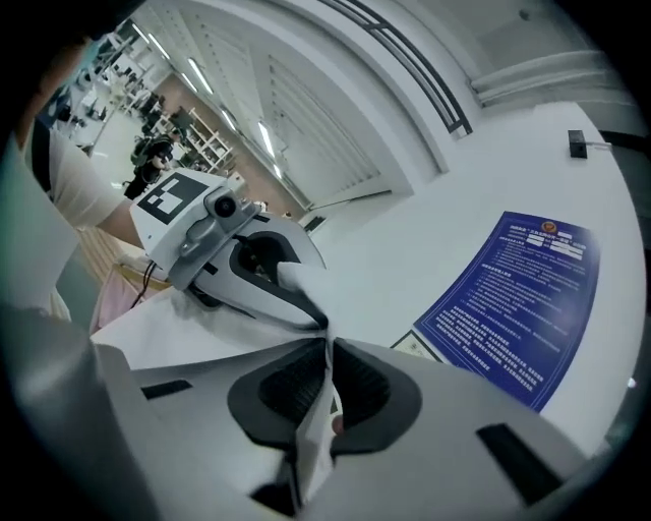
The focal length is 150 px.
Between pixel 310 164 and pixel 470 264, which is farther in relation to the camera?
pixel 310 164

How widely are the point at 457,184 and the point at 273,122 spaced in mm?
3261

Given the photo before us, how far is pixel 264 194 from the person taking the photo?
597.5cm

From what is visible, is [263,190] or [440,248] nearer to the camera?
[440,248]

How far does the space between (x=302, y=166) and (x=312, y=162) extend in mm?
799

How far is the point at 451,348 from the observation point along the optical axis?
22.6 cm

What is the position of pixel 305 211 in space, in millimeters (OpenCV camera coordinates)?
(-1055, -2249, 6615)

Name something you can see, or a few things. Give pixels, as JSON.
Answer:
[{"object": "cloth", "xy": [319, 407]}, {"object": "blue printed notice", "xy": [519, 296]}]

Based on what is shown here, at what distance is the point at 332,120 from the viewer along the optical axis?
49.95 inches

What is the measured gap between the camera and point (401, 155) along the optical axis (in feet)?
2.607

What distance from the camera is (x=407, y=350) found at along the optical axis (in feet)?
0.947

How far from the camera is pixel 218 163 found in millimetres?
4551

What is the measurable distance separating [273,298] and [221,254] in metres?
0.059

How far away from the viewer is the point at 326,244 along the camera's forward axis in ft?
4.430

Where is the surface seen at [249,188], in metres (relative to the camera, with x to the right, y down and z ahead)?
(-3.319, -3.042, 5.655)

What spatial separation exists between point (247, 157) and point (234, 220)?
7.341 metres

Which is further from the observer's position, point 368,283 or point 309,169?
point 309,169

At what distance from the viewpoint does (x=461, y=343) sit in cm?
21.7
